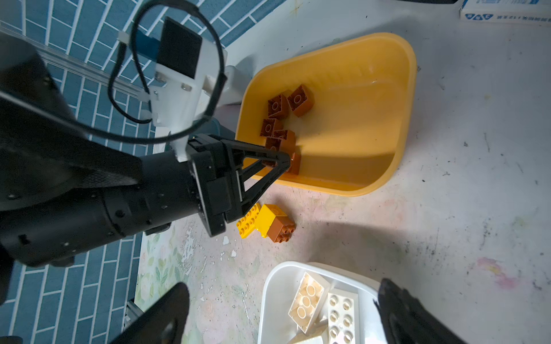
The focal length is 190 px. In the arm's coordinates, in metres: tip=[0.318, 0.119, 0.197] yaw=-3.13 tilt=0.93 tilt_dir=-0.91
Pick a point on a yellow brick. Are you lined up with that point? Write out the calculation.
Yellow brick: pixel (245, 225)
Where the gripper would land, going straight down: (374, 252)
Error right in the picture ≈ -0.214 m
Error up in the picture ≈ 0.031 m
Picture right, in the arm's axes = (cos(yaw), sin(yaw)) = (cos(-3.13), sin(-3.13)) = (-1.000, -0.012)
Picture up, in the arm's axes = (-sin(yaw), cos(yaw)) = (0.012, -1.000)
Move = error right * picture right + error up * picture up = -0.214 * (-1.000, -0.012) + 0.031 * (0.012, -1.000) = (0.214, -0.028) m
Target = tip + move = (0.318, 0.119) + (0.214, -0.028) = (0.532, 0.091) m
Distance to move = sqrt(0.214^2 + (-0.028)^2) = 0.216 m
Lined up (within 0.02 m)? 0.216 >= 0.02, so no
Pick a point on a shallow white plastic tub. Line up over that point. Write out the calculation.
Shallow white plastic tub: pixel (278, 328)
Where the gripper would land, going straight down: (374, 252)
Error right in the picture ≈ -0.123 m
Error up in the picture ≈ -0.098 m
Picture right, in the arm's axes = (cos(yaw), sin(yaw)) = (cos(-3.13), sin(-3.13)) = (-1.000, -0.012)
Picture up, in the arm's axes = (-sin(yaw), cos(yaw)) = (0.012, -1.000)
Move = error right * picture right + error up * picture up = -0.123 * (-1.000, -0.012) + (-0.098) * (0.012, -1.000) = (0.122, 0.099) m
Target = tip + move = (0.318, 0.119) + (0.122, 0.099) = (0.440, 0.218) m
Distance to move = sqrt(0.122^2 + 0.099^2) = 0.157 m
Lined up before the move (within 0.02 m)? 0.157 >= 0.02, so no
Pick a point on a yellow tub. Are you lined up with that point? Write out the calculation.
Yellow tub: pixel (358, 74)
Where the gripper would land, going straight down: (374, 252)
Error right in the picture ≈ 0.009 m (measured in the arm's xy plane; from this camera angle, the point appears left of the landing spot)
Error up in the picture ≈ 0.218 m
Picture right, in the arm's axes = (cos(yaw), sin(yaw)) = (cos(-3.13), sin(-3.13)) = (-1.000, -0.012)
Picture up, in the arm's axes = (-sin(yaw), cos(yaw)) = (0.012, -1.000)
Move = error right * picture right + error up * picture up = 0.009 * (-1.000, -0.012) + 0.218 * (0.012, -1.000) = (-0.006, -0.218) m
Target = tip + move = (0.318, 0.119) + (-0.006, -0.218) = (0.312, -0.099) m
Distance to move = sqrt((-0.006)^2 + (-0.218)^2) = 0.218 m
Lined up (within 0.02 m)? 0.218 >= 0.02, so no
